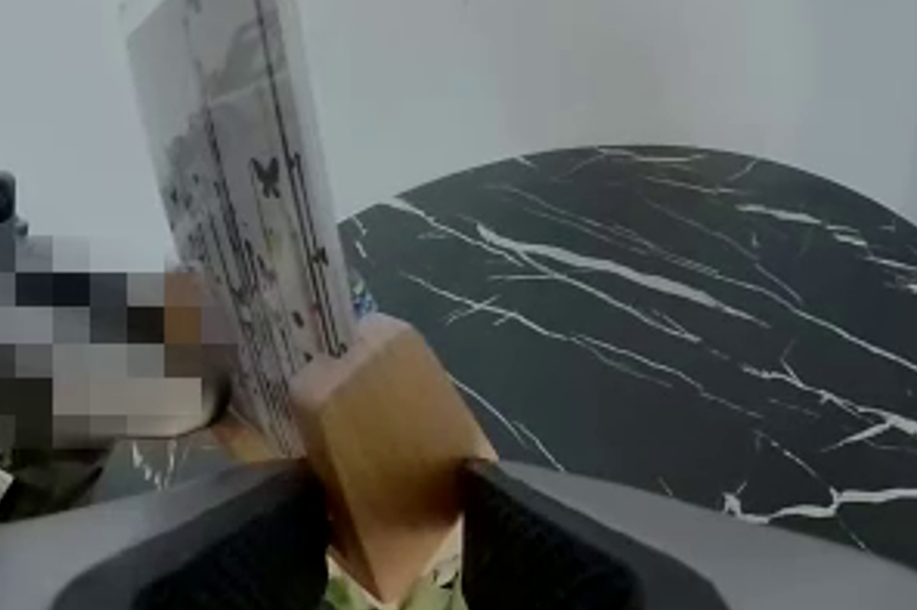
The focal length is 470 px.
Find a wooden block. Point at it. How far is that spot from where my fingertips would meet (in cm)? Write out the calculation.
Where the fingertips would meet: pixel (371, 461), depth ≈ 10.7 cm
Wooden block: pixel (388, 431), depth ≈ 9.8 cm
Forward = object depth - fingertip depth = 9.8 - 10.7 = -0.9 cm
Right of the fingertips ≈ 0.4 cm
Down from the fingertips ≈ -1.1 cm
Straight-line distance = √(forward² + right² + down²) = √((-0.9)² + 0.4² + (-1.1)²) = 1.5 cm
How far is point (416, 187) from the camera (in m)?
0.694
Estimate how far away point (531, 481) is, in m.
0.093
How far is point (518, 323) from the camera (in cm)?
39.2
